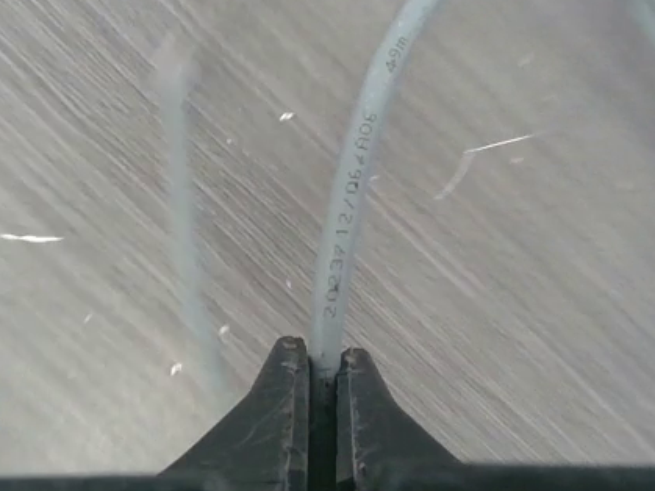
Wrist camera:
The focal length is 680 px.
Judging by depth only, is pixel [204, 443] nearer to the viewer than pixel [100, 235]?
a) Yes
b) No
a)
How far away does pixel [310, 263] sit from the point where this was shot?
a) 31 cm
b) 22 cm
a)
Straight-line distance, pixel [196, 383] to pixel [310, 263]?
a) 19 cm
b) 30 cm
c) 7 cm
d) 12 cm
c)
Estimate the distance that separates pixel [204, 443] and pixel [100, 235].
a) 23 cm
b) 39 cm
a)
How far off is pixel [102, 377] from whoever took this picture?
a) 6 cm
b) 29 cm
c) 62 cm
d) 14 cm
b)
